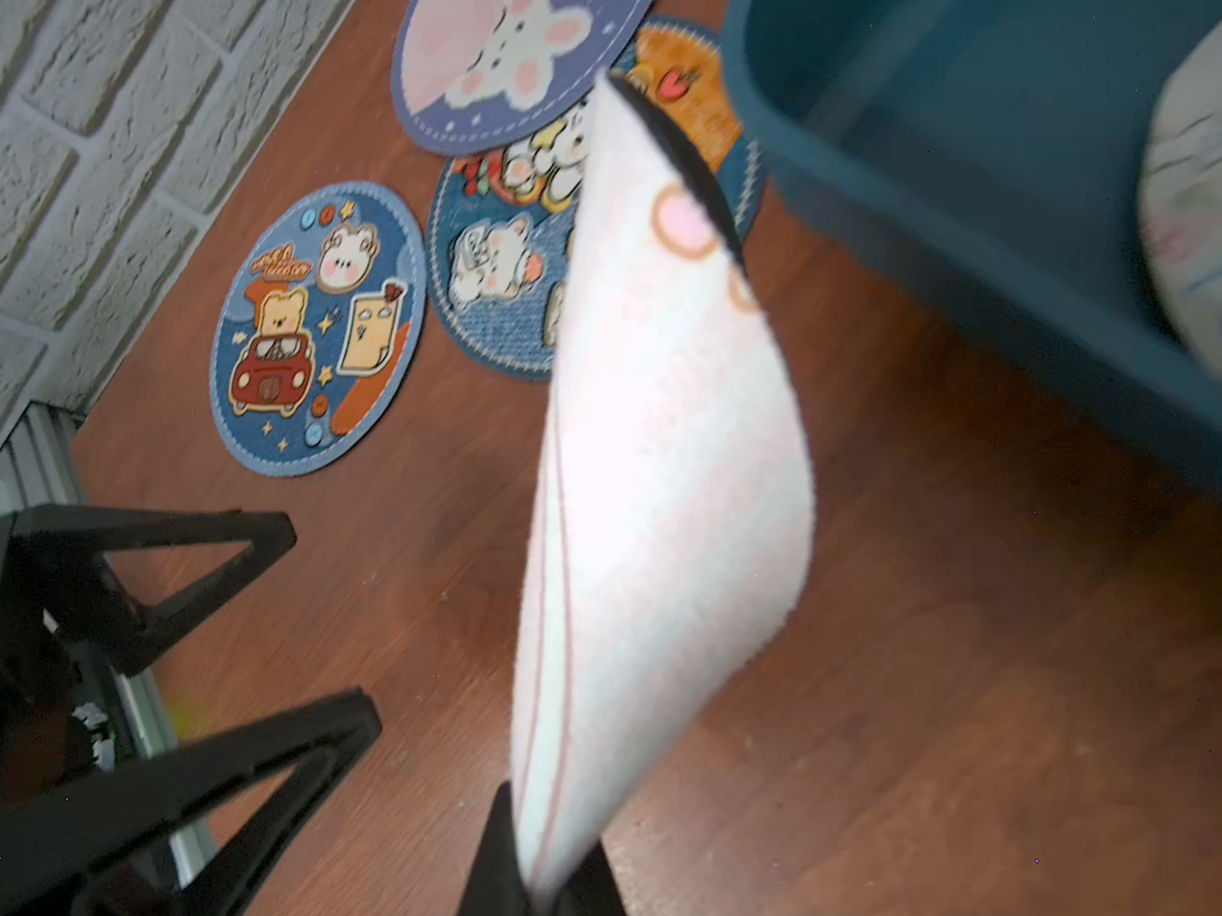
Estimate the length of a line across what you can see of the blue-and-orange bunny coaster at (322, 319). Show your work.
Real span ≈ 17.5 cm
Edge pixels: (261, 472), (376, 184)
Span in the image = √((376 − 261)² + (472 − 184)²) = 310 px
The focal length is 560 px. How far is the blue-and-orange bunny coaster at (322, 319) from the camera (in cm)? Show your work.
Depth = focal length × real span ÷ span in the image = 560 × 17.5 ÷ 310 = 31.6 cm
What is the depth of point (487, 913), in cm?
7.0
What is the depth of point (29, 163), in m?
0.40
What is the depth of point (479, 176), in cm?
30.1
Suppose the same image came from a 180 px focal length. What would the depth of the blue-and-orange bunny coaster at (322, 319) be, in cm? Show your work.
Depth = focal length × real span ÷ span in the image = 180 × 17.5 ÷ 310 = 10.2 cm
